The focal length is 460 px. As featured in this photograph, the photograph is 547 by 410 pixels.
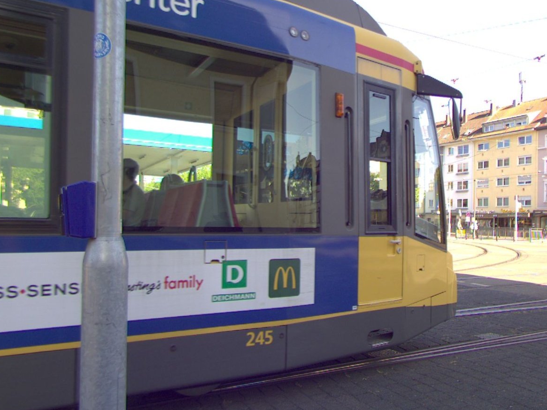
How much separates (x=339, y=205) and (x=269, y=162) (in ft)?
3.79

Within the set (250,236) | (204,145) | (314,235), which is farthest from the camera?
(204,145)

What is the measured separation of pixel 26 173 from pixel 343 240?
89.6 inches

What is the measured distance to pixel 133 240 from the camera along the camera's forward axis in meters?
2.93

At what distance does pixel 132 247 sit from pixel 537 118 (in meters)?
70.2

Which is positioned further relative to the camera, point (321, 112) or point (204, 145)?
point (204, 145)

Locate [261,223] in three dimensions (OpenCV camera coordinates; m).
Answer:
(-0.08, 0.14, 3.55)

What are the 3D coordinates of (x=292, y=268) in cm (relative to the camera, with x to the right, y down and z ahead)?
(15, 46, 349)

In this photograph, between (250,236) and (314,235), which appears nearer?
(250,236)

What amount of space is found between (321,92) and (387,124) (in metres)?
1.14

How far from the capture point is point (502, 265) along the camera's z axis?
13.3 metres

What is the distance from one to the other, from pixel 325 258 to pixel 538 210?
67075 millimetres

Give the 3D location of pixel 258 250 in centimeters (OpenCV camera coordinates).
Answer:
(-10, 32, 333)

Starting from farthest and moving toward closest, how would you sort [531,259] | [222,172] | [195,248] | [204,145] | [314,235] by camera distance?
[531,259]
[204,145]
[222,172]
[314,235]
[195,248]

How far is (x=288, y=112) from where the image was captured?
139 inches

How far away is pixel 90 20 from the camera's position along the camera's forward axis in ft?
5.51

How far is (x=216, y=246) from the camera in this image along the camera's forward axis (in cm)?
315

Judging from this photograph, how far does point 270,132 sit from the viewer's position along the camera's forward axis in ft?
11.0

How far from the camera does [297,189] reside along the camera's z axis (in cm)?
355

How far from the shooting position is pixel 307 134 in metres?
3.63

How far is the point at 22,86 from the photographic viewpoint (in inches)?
104

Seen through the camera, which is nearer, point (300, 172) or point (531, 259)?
point (300, 172)

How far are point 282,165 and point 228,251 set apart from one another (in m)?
0.76
